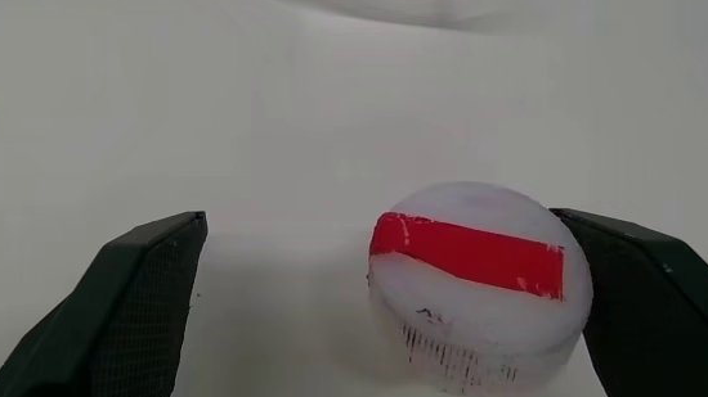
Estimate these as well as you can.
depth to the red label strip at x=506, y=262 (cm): 7.8
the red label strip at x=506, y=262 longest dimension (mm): 30
